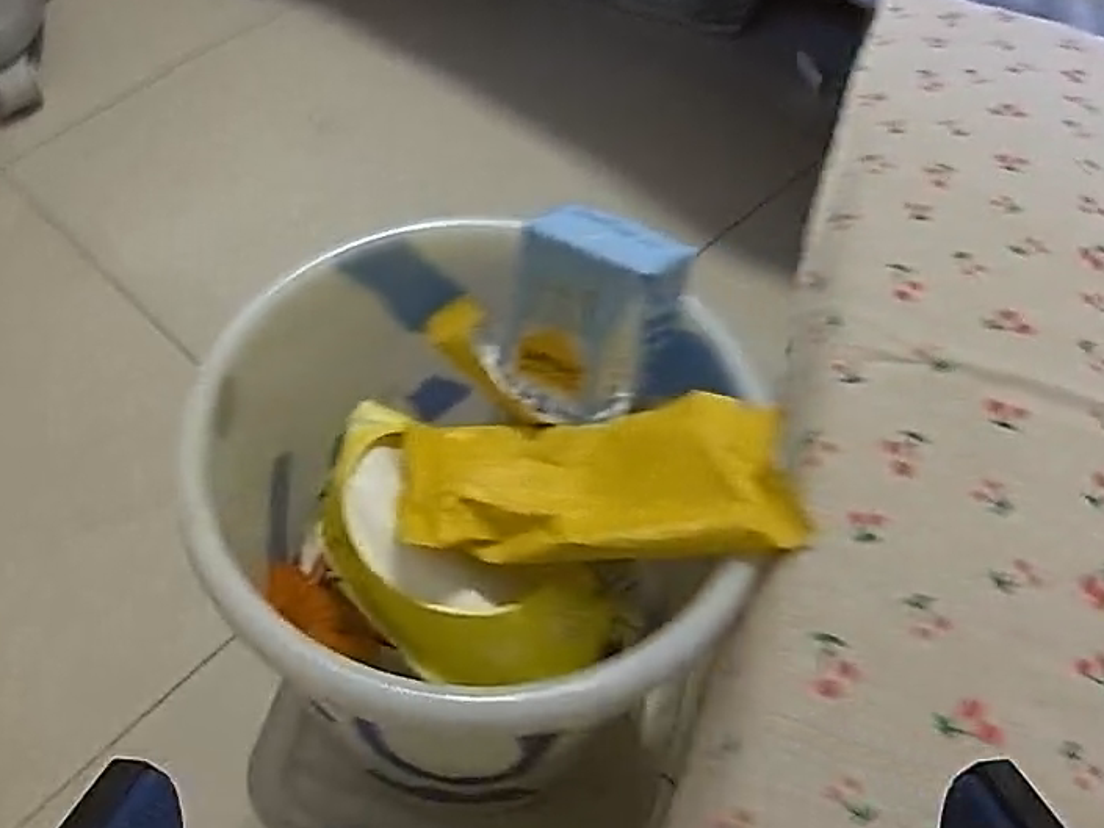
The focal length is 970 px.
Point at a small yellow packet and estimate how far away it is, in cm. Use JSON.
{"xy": [688, 479], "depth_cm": 27.9}
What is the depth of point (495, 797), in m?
0.364
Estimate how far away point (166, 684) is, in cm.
54.9
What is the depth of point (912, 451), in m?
0.288
